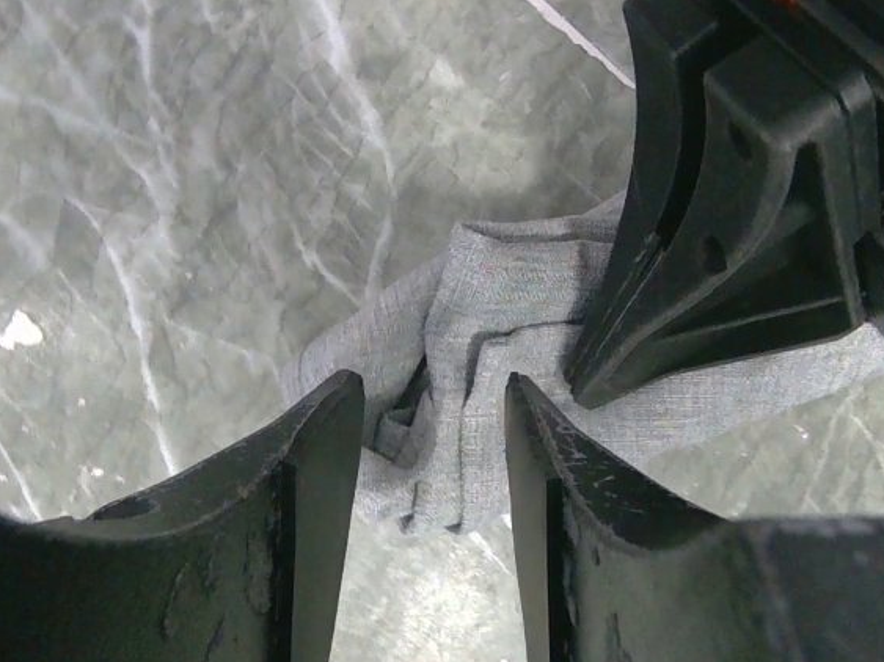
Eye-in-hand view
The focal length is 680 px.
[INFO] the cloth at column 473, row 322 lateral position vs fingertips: Right 1.0 cm
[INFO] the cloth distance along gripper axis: 3.8 cm
